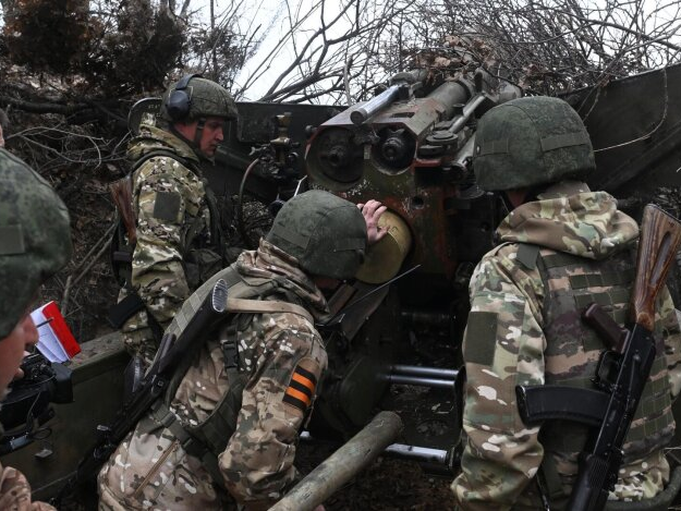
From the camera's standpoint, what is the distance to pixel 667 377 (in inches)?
111

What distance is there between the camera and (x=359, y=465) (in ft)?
10.5

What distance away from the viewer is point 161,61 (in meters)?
6.55

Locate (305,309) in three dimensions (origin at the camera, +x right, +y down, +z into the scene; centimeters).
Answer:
(-13, 20, 295)

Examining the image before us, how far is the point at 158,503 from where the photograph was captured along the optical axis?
2800 mm

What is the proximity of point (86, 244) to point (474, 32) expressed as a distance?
359 centimetres

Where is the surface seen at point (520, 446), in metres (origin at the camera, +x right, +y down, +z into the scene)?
(0.56, 0.59, 2.42)

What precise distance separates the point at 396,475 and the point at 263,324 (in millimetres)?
2374

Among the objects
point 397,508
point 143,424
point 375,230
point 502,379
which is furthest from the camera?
point 397,508

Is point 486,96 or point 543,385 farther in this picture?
point 486,96

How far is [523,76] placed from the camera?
569cm

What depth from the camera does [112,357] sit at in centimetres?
457

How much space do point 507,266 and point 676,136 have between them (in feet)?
8.27

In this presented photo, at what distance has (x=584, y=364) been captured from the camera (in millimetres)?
2572

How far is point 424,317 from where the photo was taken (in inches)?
199

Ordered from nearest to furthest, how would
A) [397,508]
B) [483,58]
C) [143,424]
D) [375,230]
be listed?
[143,424] < [375,230] < [397,508] < [483,58]

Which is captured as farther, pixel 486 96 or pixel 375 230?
pixel 486 96

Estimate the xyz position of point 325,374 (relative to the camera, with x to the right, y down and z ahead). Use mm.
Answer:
(-75, 586, 3878)

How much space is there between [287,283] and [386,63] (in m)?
4.36

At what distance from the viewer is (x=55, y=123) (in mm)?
6495

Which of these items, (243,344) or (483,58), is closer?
(243,344)

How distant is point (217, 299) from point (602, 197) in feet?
4.55

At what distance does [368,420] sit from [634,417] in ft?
5.94
